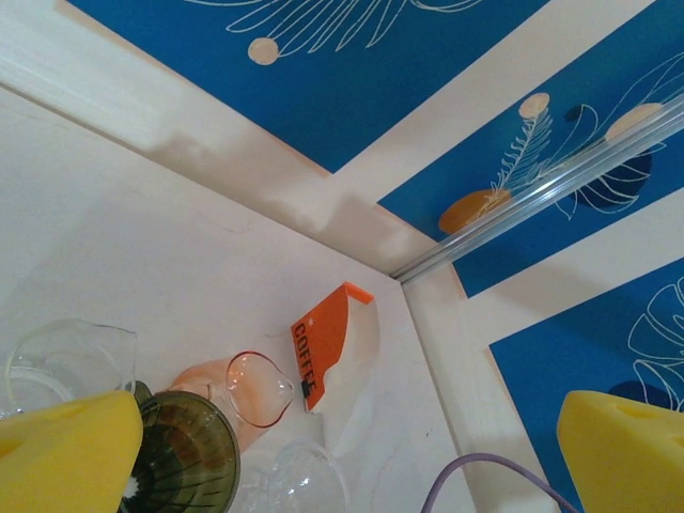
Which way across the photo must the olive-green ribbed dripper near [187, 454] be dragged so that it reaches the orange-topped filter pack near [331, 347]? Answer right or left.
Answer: Right
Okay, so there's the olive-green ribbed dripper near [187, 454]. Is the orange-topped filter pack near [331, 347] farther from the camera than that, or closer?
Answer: Farther
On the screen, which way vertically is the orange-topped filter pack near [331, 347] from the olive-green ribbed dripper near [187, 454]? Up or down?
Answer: Up
